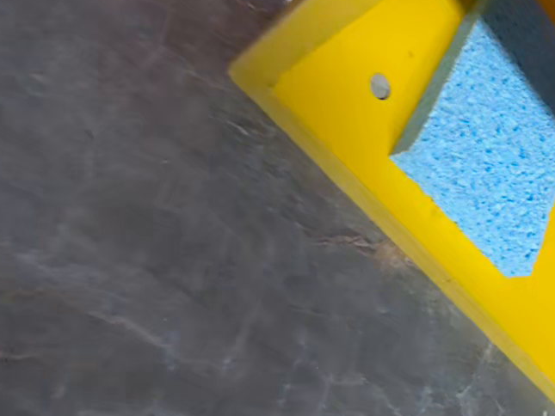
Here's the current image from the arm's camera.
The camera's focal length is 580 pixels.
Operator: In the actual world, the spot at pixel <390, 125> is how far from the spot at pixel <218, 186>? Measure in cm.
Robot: Best guess: 6.8 centimetres.
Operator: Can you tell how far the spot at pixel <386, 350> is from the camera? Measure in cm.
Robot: The depth is 22.0 centimetres.
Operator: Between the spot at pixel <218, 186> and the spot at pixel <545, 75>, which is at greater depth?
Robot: The spot at pixel <545, 75> sits farther back.
